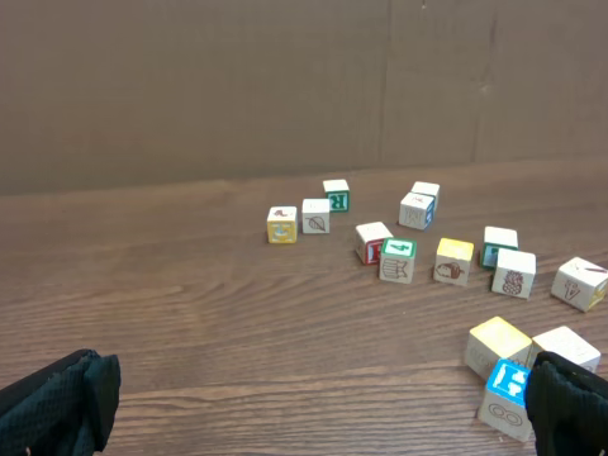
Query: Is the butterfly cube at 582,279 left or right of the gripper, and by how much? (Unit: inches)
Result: 8.9 inches right
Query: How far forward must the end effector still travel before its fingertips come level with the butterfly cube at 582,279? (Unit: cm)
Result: 21.3 centimeters
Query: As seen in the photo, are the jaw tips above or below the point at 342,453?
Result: above
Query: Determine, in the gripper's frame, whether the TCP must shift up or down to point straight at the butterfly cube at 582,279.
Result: down
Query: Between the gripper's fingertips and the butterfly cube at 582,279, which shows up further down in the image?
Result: the gripper's fingertips
